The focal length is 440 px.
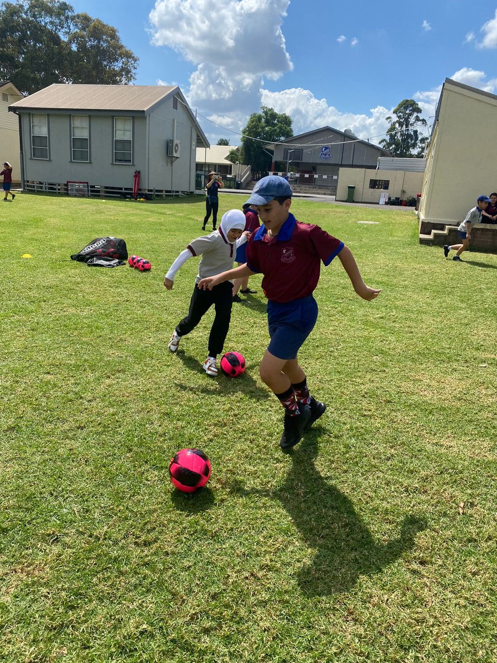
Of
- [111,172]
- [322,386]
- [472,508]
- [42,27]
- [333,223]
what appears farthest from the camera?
[42,27]

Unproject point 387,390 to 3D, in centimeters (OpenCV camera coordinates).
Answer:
(143, 60, 452)

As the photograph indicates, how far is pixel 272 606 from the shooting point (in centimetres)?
218

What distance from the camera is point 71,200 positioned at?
22.5 metres

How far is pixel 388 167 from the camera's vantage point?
41.2m

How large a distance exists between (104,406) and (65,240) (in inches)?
334

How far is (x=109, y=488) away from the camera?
115 inches

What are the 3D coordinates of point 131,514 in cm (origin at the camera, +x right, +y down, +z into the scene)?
(-72, 112, 272)

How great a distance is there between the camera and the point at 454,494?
303 cm

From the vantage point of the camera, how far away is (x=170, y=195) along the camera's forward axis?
30188 millimetres

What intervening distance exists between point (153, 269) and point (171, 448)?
628cm

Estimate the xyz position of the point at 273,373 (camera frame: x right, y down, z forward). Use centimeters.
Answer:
(18, 30, 320)

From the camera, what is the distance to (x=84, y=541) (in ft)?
8.20

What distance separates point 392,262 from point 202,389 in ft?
27.1

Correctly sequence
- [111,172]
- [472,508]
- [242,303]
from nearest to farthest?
1. [472,508]
2. [242,303]
3. [111,172]

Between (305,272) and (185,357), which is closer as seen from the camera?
(305,272)

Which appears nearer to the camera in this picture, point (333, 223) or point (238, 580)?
point (238, 580)

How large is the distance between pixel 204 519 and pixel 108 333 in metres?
3.47

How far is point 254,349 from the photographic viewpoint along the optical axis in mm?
5457

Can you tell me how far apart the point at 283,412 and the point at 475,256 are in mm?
10955

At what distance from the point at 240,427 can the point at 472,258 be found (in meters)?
10.8

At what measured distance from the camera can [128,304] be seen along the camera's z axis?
22.5ft

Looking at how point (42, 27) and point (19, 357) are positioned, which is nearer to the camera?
point (19, 357)
